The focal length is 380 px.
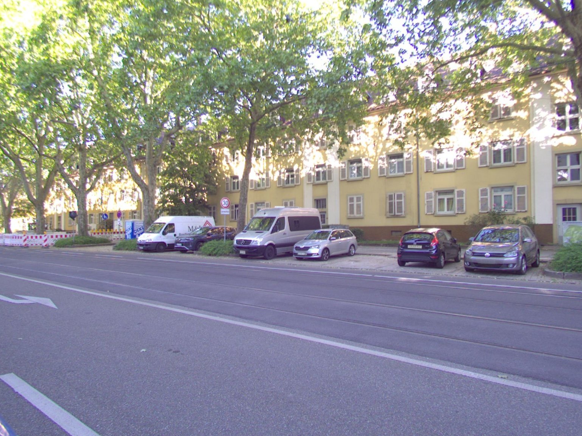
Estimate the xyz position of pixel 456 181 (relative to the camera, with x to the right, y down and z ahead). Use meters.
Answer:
(11.20, -2.42, 25.91)

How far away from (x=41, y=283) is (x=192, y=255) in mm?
12109

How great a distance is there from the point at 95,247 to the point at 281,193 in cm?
1732

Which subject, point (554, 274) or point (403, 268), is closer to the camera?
point (554, 274)

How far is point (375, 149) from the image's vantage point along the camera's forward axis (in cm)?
2945

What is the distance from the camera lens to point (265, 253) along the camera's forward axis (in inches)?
718

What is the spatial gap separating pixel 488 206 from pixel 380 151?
8507 millimetres

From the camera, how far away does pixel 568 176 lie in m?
22.3

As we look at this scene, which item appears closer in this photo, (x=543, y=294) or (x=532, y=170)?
(x=543, y=294)

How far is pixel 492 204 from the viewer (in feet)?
80.7

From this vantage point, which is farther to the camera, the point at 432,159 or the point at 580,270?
the point at 432,159

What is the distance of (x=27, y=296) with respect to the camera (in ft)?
27.0

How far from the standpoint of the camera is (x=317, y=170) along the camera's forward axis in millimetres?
32766

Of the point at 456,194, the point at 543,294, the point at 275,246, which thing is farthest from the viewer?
the point at 456,194

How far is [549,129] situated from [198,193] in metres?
29.3

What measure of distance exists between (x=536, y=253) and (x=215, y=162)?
3237 cm

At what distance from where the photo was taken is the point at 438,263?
14131 millimetres

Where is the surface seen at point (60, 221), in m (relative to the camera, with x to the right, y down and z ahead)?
(-38.94, 0.47, 62.49)

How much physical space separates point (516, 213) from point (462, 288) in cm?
1802

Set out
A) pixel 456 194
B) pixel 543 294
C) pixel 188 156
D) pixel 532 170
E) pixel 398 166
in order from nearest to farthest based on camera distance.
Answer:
pixel 543 294
pixel 532 170
pixel 456 194
pixel 398 166
pixel 188 156

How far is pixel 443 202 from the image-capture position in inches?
1058

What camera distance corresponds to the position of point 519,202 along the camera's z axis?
77.5 ft

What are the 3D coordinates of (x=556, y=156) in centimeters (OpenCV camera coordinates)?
(1562, -349, 2265)
